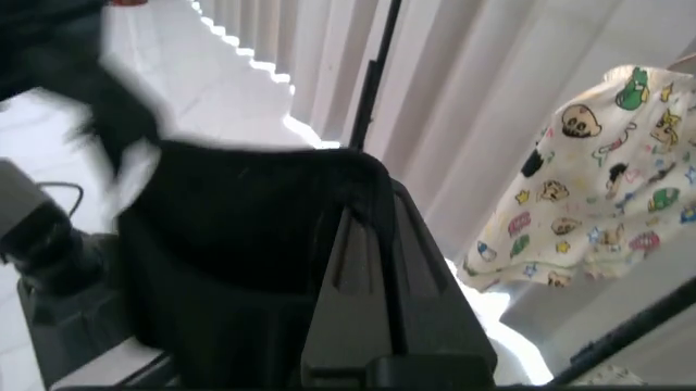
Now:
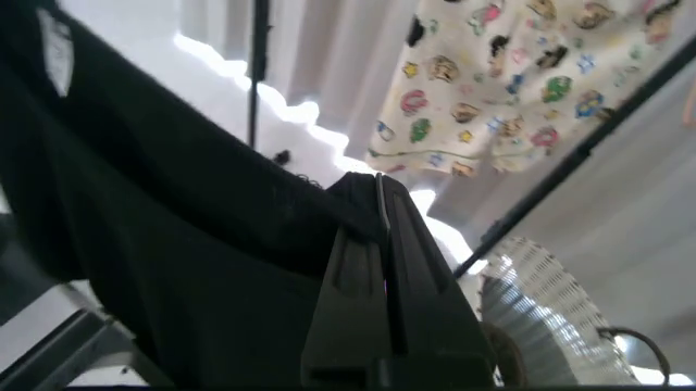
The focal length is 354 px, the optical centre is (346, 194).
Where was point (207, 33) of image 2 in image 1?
[311, 114]
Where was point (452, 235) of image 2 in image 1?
[528, 349]
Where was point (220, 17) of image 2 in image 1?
[325, 104]
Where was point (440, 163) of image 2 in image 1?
[535, 273]
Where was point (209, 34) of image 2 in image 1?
[312, 115]
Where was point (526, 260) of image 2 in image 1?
out of view
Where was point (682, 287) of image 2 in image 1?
out of view
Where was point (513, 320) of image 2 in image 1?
out of view
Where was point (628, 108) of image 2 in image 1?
out of view
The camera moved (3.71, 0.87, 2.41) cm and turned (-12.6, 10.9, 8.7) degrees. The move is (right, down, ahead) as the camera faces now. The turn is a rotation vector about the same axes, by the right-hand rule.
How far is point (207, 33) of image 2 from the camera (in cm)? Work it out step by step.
Same point in image 1: (311, 114)
Lens distortion: small
Without the rotation = (311, 114) rotated by (12.6, -10.9, -8.7) degrees = (215, 34)
Shift in x = 215 - 207 = 8 px, too small to triangulate
Depth by eye: about 153.9 cm
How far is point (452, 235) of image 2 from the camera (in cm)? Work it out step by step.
Same point in image 1: (528, 349)
Lens distortion: small
Without the rotation = (528, 349) rotated by (12.6, -10.9, -8.7) degrees = (455, 235)
Shift in x = 455 - 452 = 3 px, too small to triangulate
Depth by eye: about 132.7 cm
